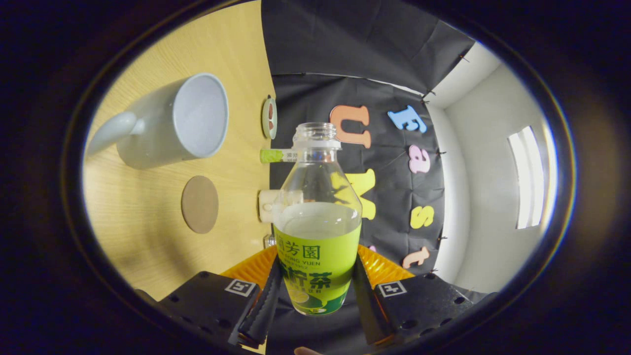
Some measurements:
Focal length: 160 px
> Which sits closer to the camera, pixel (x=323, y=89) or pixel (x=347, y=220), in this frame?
pixel (x=347, y=220)
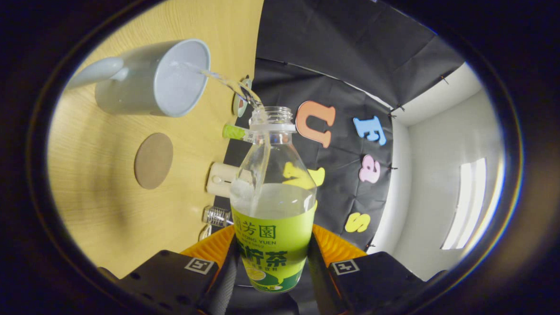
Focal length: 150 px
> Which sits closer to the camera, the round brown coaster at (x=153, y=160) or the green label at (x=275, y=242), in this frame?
green label
